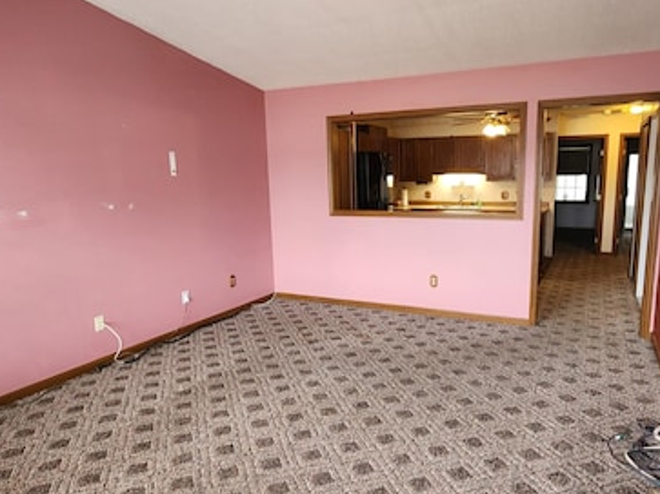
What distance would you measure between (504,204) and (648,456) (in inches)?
207

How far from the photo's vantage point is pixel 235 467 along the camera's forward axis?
7.73ft

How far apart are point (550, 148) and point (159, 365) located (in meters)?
5.86

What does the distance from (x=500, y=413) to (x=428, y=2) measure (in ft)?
8.72

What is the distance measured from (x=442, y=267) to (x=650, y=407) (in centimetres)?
226

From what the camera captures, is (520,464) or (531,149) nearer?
(520,464)

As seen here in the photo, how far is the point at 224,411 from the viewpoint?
2949 mm

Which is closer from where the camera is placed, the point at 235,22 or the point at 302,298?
the point at 235,22

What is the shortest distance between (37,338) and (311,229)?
272 centimetres

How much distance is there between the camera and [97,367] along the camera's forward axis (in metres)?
3.72

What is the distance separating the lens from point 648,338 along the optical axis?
3581mm

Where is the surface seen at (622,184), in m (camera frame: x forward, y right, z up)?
(7.03, 4.82, 1.02)

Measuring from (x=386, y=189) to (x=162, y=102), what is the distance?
2.64 meters

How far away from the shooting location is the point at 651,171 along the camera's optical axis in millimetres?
3951

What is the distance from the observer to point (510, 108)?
13.1ft

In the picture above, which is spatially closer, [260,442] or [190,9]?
[260,442]

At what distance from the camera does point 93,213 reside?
367 cm

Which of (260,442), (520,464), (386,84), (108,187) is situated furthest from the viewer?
(386,84)

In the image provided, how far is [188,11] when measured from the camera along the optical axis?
352cm

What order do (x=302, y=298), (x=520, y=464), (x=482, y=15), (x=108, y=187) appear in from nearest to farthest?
1. (x=520, y=464)
2. (x=482, y=15)
3. (x=108, y=187)
4. (x=302, y=298)

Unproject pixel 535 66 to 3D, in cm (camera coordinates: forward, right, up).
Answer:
(380, 178, 154)

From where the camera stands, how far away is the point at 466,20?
10.5 feet

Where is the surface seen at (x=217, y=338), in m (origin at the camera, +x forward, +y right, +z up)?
(4.29, -0.97, -0.84)
